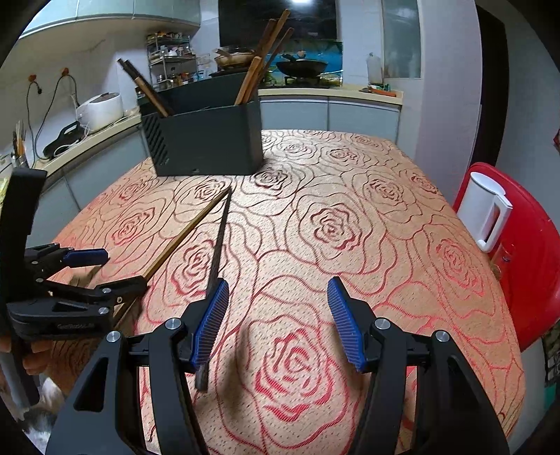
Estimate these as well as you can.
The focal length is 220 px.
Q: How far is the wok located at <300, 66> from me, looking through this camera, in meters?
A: 0.968 m, roughly.
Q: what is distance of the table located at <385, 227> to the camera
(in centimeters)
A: The depth is 22.0 cm.
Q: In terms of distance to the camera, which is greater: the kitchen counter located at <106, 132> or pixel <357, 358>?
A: Farther: the kitchen counter located at <106, 132>
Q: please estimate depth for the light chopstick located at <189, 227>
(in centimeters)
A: 23.5 cm or so.
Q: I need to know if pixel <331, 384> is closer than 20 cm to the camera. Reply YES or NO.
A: YES.
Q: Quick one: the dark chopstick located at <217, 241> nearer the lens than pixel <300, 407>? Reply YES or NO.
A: NO.
